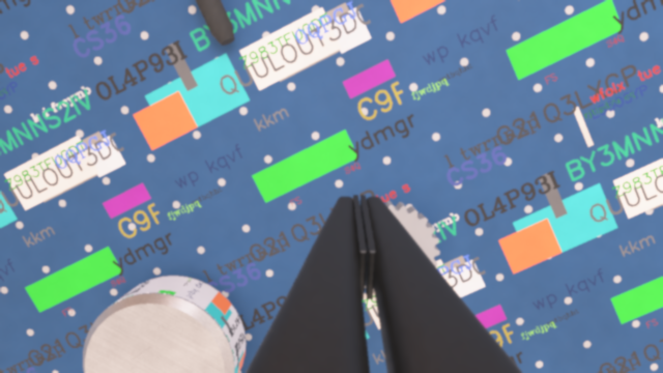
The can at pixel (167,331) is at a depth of 8.3 inches.
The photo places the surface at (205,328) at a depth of 8.3 inches.
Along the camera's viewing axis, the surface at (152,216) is 9.4 inches out.
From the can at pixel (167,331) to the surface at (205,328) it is 0.8 inches.
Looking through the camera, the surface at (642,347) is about 9.6 inches away.
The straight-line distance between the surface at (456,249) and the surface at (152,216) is 7.3 inches.
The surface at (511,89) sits 8.8 inches from the camera.
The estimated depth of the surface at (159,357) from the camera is 8.4 inches.
